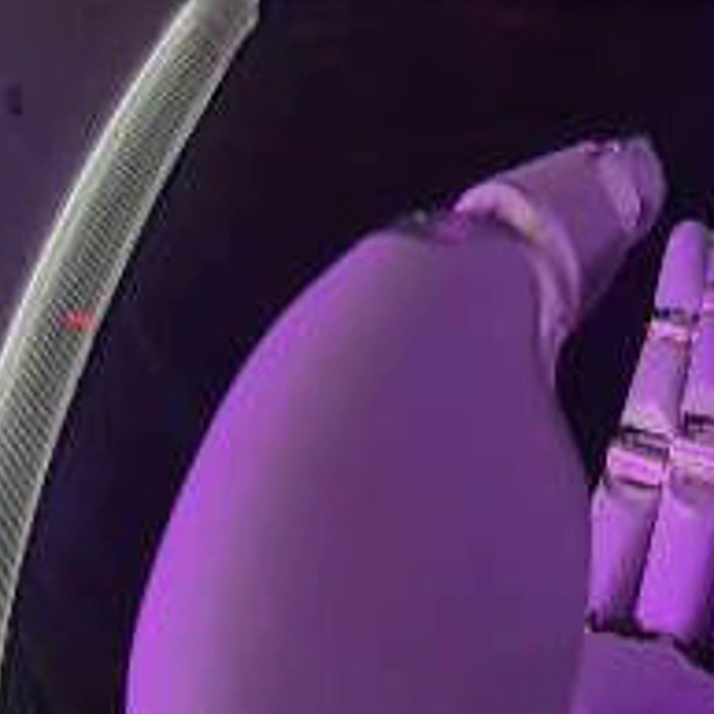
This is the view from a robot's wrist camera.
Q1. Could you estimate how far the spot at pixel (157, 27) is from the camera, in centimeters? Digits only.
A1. 161.2

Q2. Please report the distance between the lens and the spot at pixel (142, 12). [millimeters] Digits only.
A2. 1569

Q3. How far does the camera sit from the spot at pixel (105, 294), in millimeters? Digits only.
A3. 1653

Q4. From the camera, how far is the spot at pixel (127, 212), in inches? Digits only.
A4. 65.2

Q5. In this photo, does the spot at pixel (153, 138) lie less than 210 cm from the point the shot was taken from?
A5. Yes.

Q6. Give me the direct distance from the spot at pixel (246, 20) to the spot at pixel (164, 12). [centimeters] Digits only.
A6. 31.3

